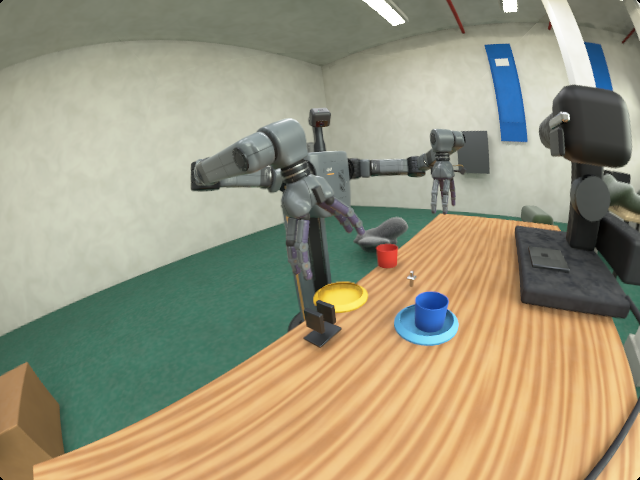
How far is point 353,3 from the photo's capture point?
2.825 meters

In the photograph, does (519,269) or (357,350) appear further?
(519,269)

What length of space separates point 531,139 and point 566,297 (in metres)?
5.029

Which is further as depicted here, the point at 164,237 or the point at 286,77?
the point at 286,77

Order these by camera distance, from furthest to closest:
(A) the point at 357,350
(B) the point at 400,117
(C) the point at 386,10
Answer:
(B) the point at 400,117 > (C) the point at 386,10 > (A) the point at 357,350

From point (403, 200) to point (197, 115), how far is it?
5067 mm

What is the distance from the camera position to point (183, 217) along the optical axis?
12.786 feet

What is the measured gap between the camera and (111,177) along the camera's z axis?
9.114 feet

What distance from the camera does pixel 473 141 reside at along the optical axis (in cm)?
395.3

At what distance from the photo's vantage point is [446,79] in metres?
3.960

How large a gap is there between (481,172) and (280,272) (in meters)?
4.386

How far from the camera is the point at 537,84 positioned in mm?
2636

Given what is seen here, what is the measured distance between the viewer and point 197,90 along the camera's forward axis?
11.821ft

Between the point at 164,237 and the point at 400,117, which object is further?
the point at 400,117

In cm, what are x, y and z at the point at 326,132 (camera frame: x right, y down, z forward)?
(18.8, -310.2, 644.6)

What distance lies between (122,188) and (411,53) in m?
6.625

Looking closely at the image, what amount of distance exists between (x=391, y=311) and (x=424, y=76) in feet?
18.993

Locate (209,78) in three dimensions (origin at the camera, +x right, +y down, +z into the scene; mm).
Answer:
(-2229, -3258, 3712)

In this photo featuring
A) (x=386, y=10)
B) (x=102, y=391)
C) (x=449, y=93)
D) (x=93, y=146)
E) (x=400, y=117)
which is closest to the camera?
(x=102, y=391)

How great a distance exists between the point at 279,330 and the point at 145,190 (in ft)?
11.203

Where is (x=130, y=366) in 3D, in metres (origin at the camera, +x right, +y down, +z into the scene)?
(-1.558, 1.040, 1.339)

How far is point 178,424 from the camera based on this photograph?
324 millimetres

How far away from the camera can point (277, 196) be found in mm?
5484
